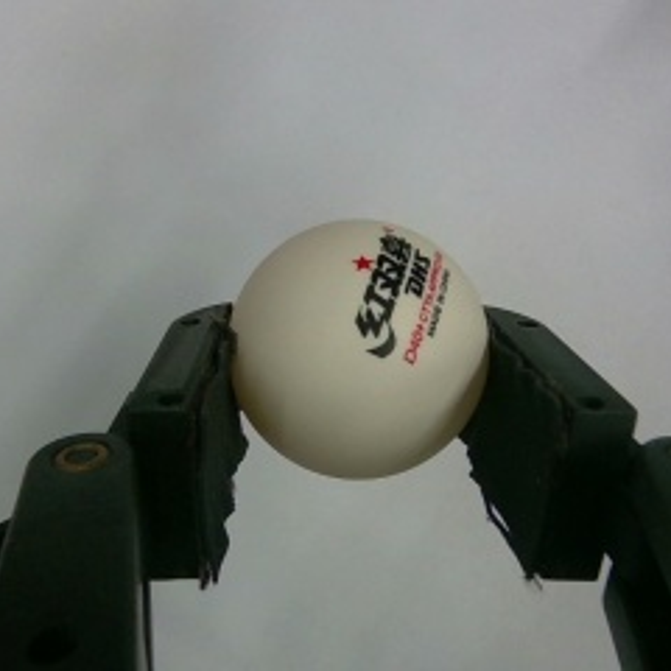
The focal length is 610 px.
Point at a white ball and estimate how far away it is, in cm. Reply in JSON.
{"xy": [362, 345], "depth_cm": 8.6}
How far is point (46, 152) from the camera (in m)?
0.23
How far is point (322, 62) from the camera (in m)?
0.24
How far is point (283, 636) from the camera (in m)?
0.22
